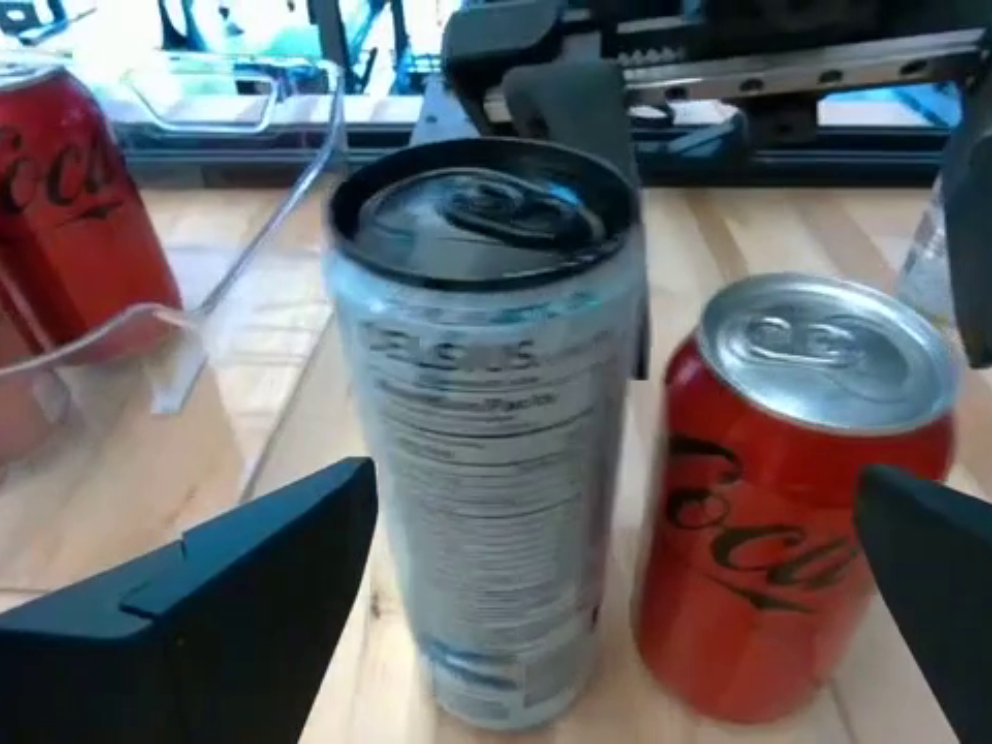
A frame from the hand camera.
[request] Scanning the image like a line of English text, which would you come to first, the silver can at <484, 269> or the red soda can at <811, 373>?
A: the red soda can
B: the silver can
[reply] B
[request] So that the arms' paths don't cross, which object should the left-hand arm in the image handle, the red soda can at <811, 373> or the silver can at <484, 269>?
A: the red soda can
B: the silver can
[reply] B
